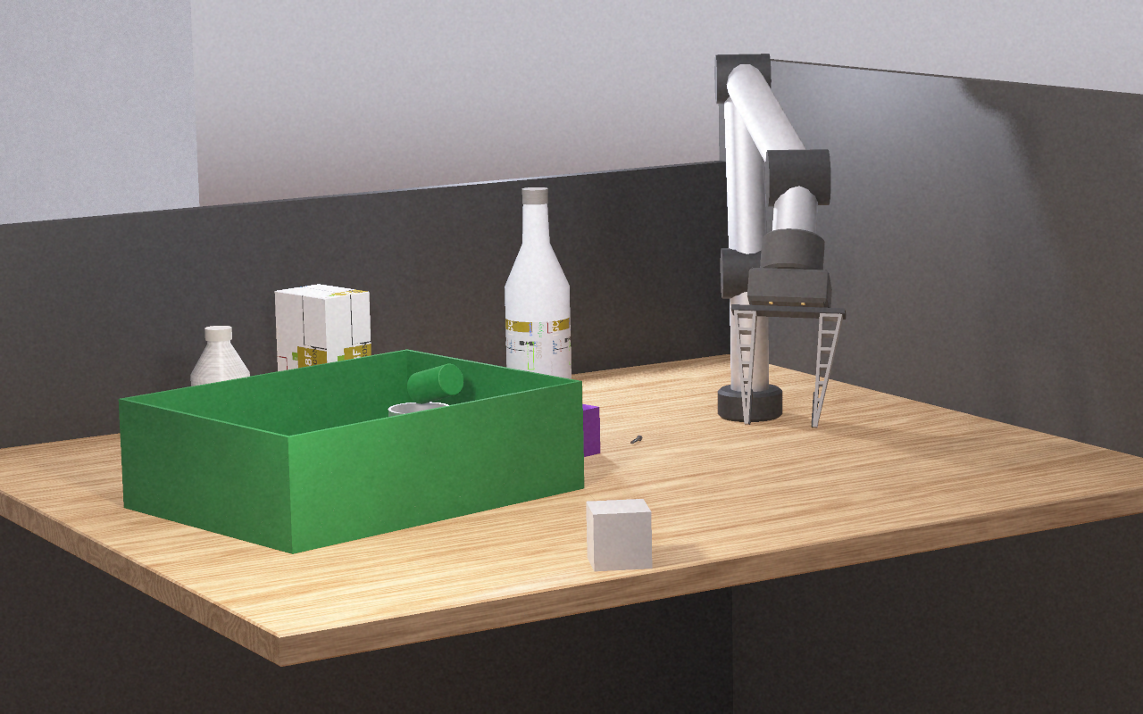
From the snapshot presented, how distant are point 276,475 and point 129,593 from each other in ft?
2.352

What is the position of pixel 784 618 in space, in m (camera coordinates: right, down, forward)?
(0.289, 0.354, 3.922)

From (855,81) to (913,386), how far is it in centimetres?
39.2

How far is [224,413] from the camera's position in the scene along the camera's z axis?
319.1 centimetres

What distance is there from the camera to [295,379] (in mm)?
3252

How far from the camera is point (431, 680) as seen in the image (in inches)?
149.45

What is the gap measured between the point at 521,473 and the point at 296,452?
0.308m

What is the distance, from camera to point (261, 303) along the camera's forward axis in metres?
3.590

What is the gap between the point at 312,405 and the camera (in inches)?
128.89

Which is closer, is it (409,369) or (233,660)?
(409,369)

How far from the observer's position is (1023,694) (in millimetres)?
3495

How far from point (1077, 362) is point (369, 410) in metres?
0.820

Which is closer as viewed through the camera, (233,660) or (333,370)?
(333,370)

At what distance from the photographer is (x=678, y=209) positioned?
12.764 feet

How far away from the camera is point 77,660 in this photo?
11.585 feet

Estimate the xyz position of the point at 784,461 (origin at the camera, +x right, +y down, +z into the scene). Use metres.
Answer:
(0.242, 0.119, 3.282)
